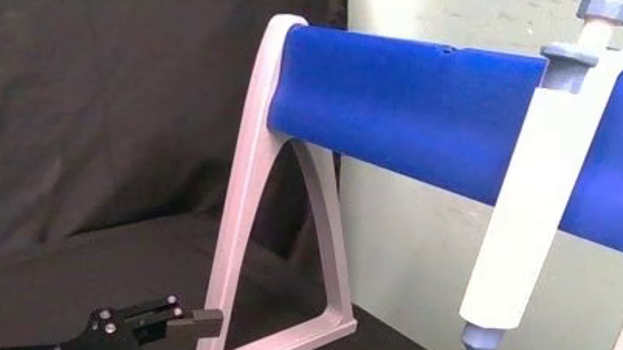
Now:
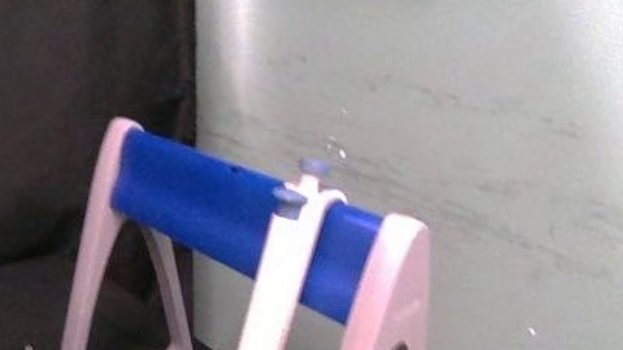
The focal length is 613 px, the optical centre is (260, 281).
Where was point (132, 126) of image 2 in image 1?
[296, 22]
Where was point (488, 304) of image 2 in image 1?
out of view
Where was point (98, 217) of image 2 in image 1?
[252, 141]
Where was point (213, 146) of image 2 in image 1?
hidden
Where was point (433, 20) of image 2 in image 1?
out of view
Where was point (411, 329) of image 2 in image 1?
out of view
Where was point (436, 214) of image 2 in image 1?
out of view
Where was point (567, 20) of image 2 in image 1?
out of view
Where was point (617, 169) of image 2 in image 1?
out of view
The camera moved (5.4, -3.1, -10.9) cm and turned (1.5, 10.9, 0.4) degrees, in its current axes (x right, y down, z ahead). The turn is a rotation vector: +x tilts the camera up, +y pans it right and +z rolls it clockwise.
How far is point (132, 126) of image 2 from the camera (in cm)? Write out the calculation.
Match in image 1: (296, 22)
Lens distortion: small
Without the rotation = (296, 22) rotated by (-1.5, -10.9, -0.4) degrees = (177, 39)
Parallax in y = 39 - 126 = -87 px
Pixels from centre = 39 - 281 = -242 px
Depth = (focal length · move down - pixels from centre · move ahead) / parallax = (613 · (-3.1) - (-242) · (-10.9)) / (-87) = (-1900.3 - 2637.8) / (-87) = -4538.1 / (-87) = 52.2 cm
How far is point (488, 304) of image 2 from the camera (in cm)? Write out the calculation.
Match in image 1: out of view, so can't triangulate
Estimated depth ≈ 78.4 cm
